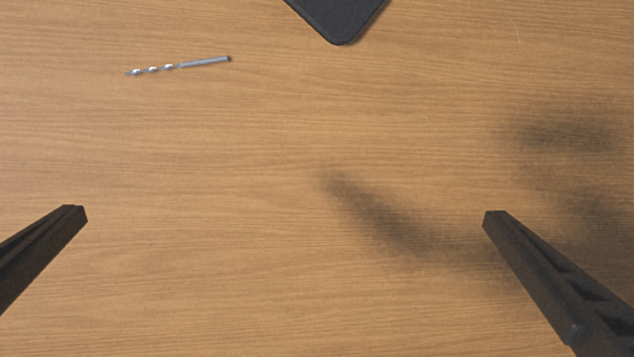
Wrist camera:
L/R offset to the drill bit from the tips, in cm?
6.4 cm left

Check the distance from my fingertips to point (108, 95). Use cm.
Approx. 15.1 cm

If the end effector should aim straight at point (163, 224), what in-plane move is needed, in cm?
7.8 cm left, 6.5 cm down

Relative to where the hand is now, is point (447, 268) left or right?
Right

